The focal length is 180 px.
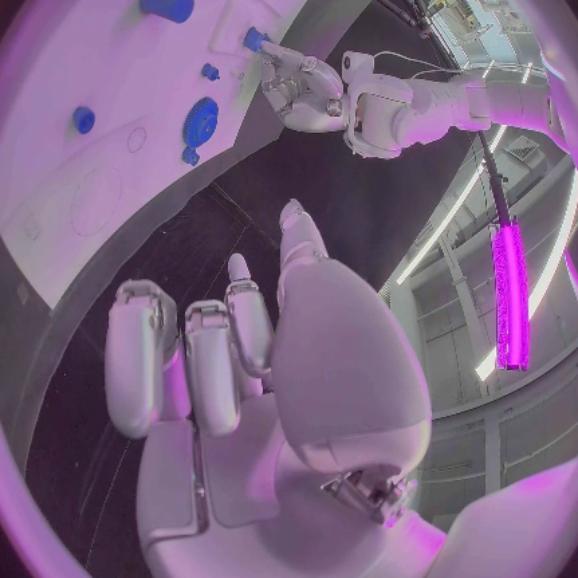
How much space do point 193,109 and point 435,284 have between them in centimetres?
325.3

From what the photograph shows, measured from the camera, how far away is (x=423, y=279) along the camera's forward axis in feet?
7.876

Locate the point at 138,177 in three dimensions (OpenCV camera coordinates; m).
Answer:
(-0.179, -0.104, 0.157)

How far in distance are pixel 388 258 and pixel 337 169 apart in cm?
56.8

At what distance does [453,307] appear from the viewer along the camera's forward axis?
1887mm

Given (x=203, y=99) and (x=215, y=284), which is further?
(x=215, y=284)

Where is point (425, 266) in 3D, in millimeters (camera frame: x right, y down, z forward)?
(2213, -286, 2443)

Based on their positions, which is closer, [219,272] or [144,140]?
[144,140]

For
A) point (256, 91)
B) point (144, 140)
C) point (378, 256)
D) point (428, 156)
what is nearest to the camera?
point (144, 140)

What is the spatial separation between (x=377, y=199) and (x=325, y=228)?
31.9cm

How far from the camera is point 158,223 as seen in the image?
0.259 m

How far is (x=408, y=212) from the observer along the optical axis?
0.889 m

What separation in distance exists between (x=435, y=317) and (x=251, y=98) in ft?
9.649

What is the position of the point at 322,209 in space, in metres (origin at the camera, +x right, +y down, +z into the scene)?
(0.175, -0.333, 0.912)

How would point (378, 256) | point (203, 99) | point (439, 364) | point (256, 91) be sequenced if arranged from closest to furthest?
point (203, 99)
point (256, 91)
point (378, 256)
point (439, 364)

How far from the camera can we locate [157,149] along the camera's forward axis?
16.0cm

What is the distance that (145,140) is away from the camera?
0.134 meters

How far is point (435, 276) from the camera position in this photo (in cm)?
229.3

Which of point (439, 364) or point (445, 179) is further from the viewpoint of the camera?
point (439, 364)

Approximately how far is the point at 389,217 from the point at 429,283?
2.299 m

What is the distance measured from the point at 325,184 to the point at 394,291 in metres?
1.671

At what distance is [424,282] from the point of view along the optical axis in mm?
2406

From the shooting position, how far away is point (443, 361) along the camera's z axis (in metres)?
1.750
